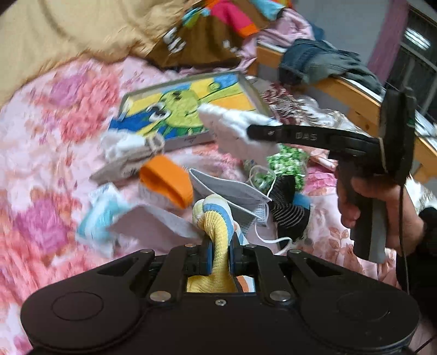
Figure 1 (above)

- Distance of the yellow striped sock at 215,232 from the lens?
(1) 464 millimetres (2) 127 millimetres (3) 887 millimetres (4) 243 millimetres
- (2) 127 millimetres
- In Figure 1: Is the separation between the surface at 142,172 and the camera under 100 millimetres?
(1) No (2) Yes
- (1) No
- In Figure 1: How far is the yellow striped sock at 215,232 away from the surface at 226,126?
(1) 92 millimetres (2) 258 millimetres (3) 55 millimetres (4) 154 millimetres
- (4) 154 millimetres
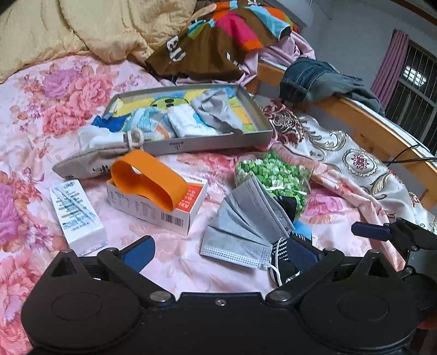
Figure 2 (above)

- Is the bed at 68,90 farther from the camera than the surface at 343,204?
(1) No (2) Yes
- (2) Yes
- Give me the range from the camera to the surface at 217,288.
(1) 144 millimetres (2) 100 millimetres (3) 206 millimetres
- (3) 206 millimetres
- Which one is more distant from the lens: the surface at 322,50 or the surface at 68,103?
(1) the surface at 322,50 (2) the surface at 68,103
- (1) the surface at 322,50
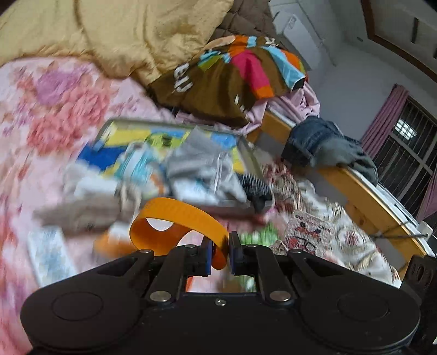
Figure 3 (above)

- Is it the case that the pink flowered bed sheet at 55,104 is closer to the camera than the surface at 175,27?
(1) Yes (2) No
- (1) Yes
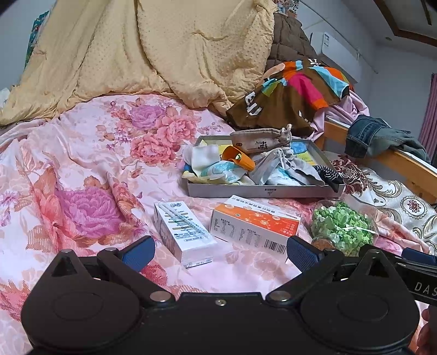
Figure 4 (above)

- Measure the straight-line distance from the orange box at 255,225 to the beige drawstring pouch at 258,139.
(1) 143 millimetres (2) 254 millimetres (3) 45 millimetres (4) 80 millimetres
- (2) 254 millimetres
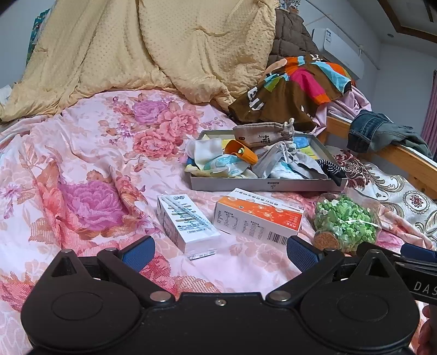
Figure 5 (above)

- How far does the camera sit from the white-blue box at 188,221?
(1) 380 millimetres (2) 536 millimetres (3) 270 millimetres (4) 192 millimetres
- (3) 270 millimetres
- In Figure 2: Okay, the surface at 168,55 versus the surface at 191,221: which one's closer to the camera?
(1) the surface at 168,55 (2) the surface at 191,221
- (2) the surface at 191,221
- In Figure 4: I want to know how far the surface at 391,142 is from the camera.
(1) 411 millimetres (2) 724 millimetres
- (1) 411 millimetres
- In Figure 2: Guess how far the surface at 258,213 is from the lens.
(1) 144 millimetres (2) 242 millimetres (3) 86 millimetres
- (2) 242 millimetres
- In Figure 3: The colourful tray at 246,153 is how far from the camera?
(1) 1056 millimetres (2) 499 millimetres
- (2) 499 millimetres
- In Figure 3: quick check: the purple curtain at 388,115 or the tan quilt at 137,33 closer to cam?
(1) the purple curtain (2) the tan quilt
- (2) the tan quilt
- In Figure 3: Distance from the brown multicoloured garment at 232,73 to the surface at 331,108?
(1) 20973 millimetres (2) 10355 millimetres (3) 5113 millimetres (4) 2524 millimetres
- (4) 2524 millimetres
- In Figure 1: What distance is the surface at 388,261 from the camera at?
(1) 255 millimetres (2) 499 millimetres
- (1) 255 millimetres
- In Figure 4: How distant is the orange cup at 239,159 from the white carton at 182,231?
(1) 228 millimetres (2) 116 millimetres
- (1) 228 millimetres
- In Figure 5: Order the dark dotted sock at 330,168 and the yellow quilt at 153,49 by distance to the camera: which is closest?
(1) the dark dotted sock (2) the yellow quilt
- (1) the dark dotted sock
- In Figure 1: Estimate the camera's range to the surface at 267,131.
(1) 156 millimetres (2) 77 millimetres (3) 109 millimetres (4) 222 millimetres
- (4) 222 millimetres
